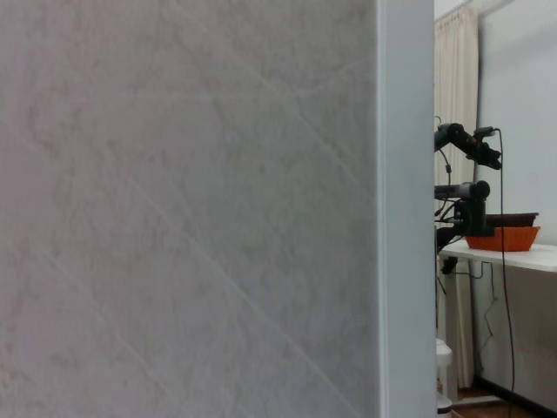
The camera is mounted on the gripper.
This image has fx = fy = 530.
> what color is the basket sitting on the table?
orange
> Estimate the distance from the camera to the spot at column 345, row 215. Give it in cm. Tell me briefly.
Around 50.6 centimetres.
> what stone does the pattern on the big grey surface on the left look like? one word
marble
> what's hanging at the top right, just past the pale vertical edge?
It's a cream curtain.
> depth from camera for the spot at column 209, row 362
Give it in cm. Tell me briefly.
The spot at column 209, row 362 sits about 47.6 centimetres away.
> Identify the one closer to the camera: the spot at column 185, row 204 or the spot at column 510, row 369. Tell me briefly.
The spot at column 185, row 204.
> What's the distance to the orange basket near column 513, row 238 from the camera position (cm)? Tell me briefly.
It's roughly 200.3 centimetres from the lens.
